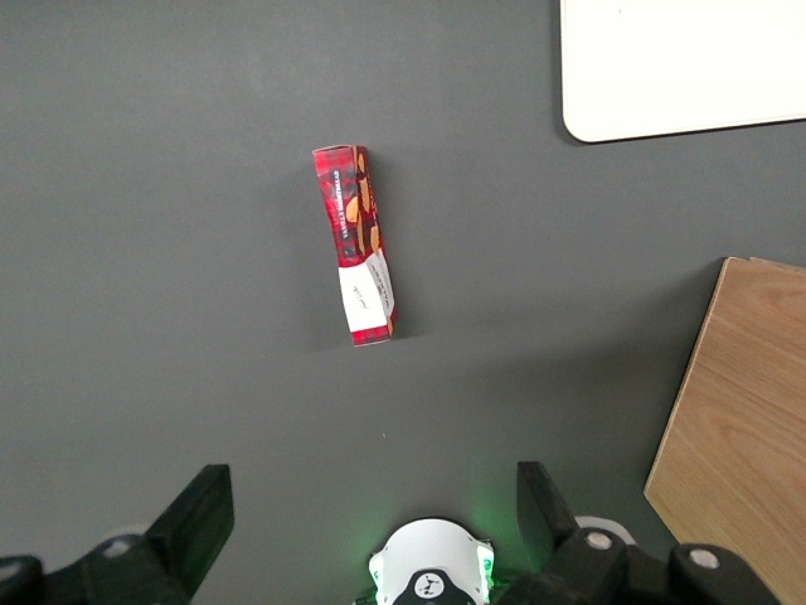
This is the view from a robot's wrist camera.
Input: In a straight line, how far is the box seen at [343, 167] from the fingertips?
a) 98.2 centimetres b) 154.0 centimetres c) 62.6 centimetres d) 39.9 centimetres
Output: d)
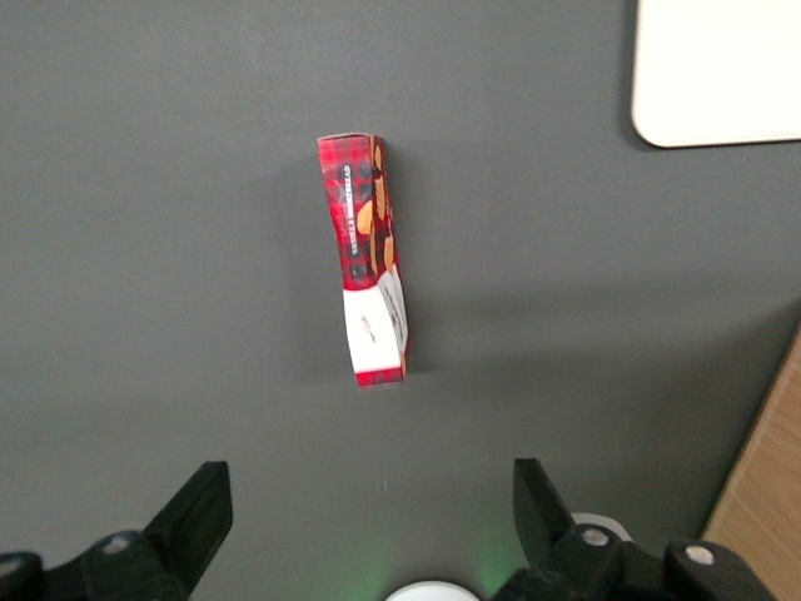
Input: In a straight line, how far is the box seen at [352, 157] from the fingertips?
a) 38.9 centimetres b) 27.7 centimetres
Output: b)
